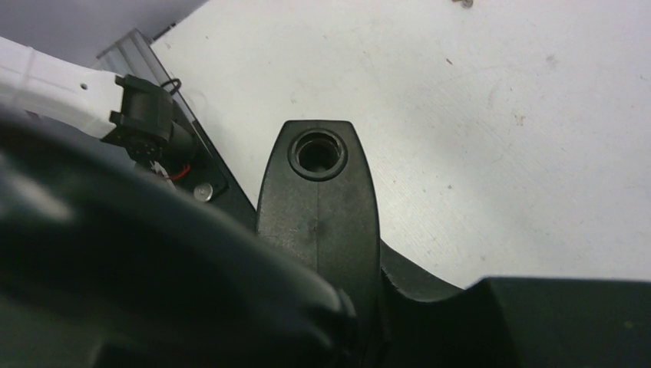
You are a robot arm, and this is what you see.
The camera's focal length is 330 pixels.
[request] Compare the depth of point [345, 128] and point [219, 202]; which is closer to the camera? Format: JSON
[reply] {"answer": "point [345, 128]"}
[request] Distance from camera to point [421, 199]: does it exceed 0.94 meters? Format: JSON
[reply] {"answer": false}
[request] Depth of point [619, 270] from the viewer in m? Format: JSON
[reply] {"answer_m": 0.359}
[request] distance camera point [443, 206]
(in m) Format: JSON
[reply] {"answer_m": 0.417}
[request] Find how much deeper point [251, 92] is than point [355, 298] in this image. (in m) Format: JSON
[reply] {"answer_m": 0.451}
